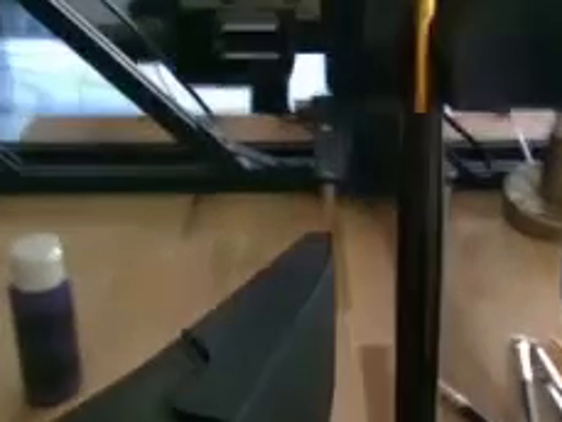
Question: What's the depth to the surface at <281, 266>?
Answer: 9.3 centimetres

Question: Now determine: the surface at <496, 249> or the surface at <499, 138>, which is farther from the camera?
Answer: The surface at <499, 138>

Question: Which of these is closer to the viewer: the surface at <79, 40> or the surface at <506, 393>?
Answer: The surface at <506, 393>

Question: What's the z-distance of the surface at <560, 67> from the camera?
Answer: 16.8 centimetres

Question: The surface at <121, 214> and the surface at <506, 393>: distance?
Answer: 36.0 centimetres

Question: Could you estimate how far the surface at <121, 214> is from the camera?
Answer: 70.1 centimetres

